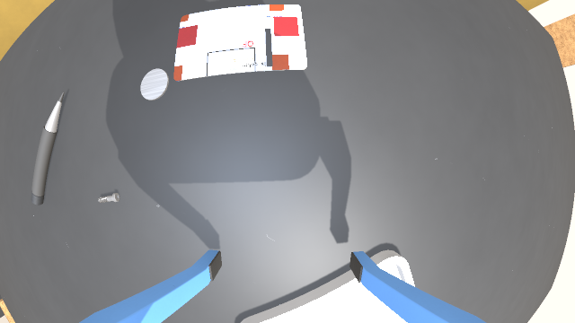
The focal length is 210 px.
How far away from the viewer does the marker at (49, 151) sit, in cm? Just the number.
10.0
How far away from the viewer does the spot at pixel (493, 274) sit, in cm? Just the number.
14.6
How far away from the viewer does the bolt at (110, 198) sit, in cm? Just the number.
10.9
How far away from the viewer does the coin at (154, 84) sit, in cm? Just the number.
11.3
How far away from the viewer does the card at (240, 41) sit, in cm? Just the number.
11.8
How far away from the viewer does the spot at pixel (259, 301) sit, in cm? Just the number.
12.3
